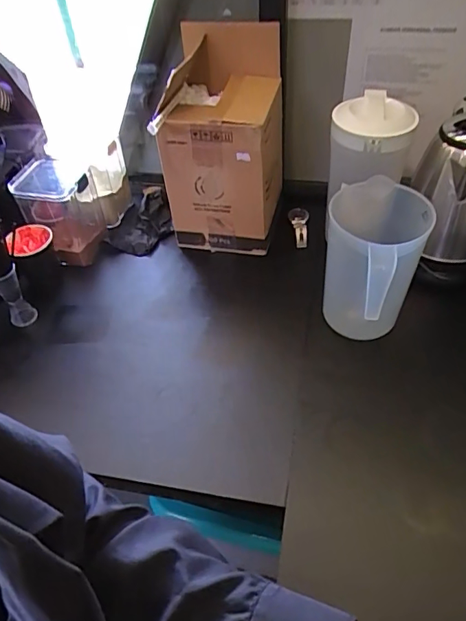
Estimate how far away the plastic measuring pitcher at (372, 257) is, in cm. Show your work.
Edges: (395, 182), (335, 332)
Real span ≈ 22.9 cm
Apparent span = √((395 - 335)² + (332 - 182)²) = 162 px
Focal length ≈ 480 px
Depth = focal length · real span / apparent span = 480 · 22.9 / 162 = 67.9 cm
